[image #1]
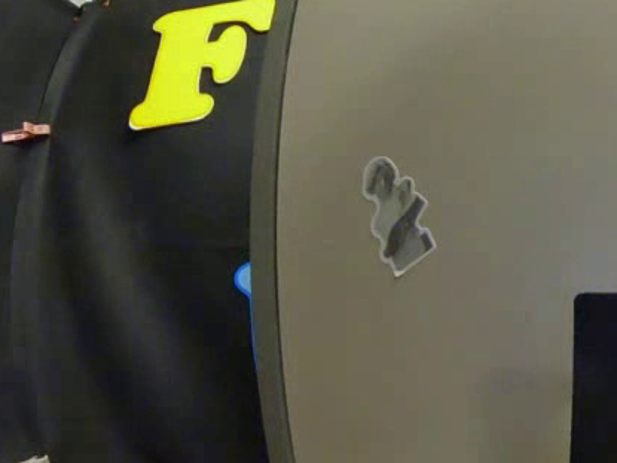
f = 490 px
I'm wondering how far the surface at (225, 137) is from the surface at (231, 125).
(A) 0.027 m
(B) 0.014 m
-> A
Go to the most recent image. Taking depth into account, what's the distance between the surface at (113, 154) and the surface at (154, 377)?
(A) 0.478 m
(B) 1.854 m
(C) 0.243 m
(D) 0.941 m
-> A
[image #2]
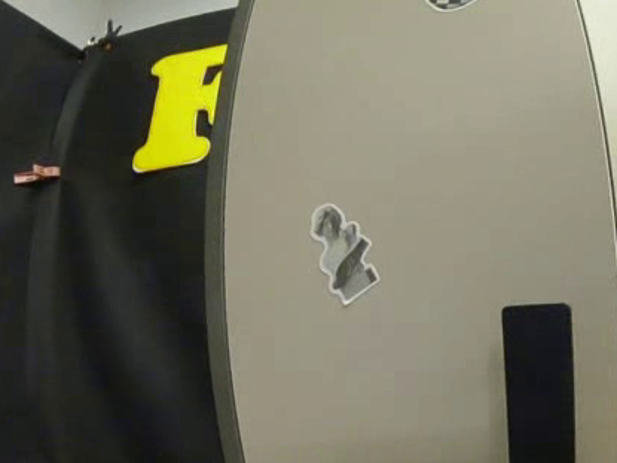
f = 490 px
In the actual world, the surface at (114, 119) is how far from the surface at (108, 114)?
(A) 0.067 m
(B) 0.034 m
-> B
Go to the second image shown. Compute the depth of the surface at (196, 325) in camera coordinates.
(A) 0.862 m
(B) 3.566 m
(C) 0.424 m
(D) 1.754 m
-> A
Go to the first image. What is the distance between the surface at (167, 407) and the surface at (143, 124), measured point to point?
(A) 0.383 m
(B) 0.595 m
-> B
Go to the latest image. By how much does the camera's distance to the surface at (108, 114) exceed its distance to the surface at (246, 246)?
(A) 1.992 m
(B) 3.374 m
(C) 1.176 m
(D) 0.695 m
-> D
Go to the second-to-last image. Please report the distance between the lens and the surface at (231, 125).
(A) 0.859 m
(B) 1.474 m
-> A
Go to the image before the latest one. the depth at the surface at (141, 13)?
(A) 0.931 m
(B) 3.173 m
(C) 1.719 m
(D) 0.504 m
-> A
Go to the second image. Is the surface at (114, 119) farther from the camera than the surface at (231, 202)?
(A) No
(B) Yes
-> B
